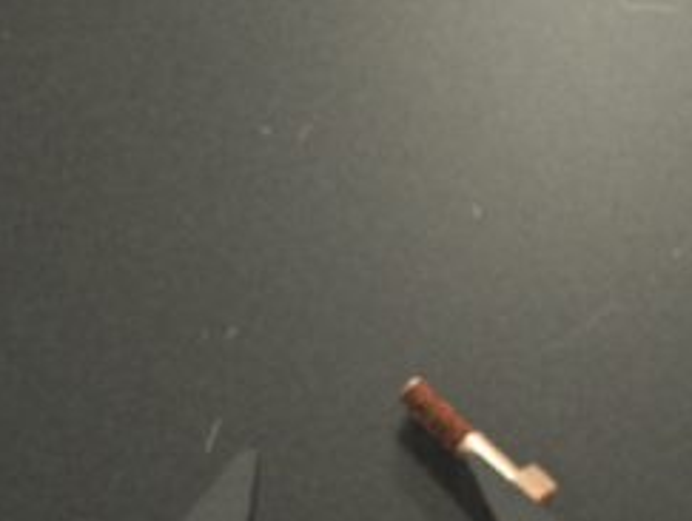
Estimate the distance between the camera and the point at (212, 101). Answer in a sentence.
The distance between the lens and the point at (212, 101) is 30.9 centimetres.
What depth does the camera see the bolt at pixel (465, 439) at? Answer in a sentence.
The camera is separated from the bolt at pixel (465, 439) by 20.6 centimetres.
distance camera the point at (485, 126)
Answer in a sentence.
Relative to the camera, the point at (485, 126) sits at a depth of 26.6 centimetres.
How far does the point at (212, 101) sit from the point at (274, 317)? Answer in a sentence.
From the point at (274, 317) to the point at (212, 101) it is 11.0 centimetres.
